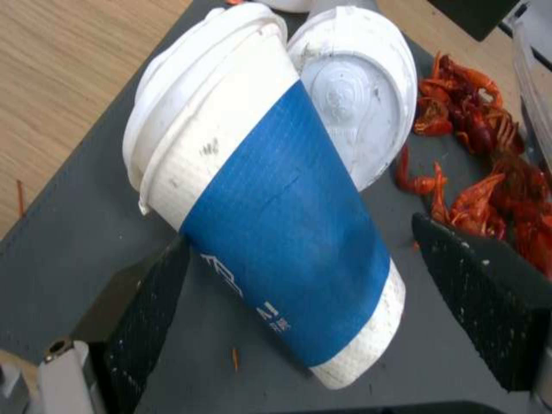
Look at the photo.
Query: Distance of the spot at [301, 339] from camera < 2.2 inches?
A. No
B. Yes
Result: A. No
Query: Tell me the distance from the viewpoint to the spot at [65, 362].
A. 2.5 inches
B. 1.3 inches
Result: A. 2.5 inches
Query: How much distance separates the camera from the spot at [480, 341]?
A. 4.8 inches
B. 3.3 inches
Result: B. 3.3 inches
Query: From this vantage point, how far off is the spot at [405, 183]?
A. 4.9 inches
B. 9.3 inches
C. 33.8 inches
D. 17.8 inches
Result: B. 9.3 inches
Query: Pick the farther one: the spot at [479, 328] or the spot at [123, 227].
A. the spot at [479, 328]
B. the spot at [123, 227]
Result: B. the spot at [123, 227]
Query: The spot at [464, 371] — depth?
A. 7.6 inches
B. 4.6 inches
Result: A. 7.6 inches
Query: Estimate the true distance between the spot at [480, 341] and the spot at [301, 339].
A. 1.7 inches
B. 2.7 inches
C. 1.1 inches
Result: B. 2.7 inches
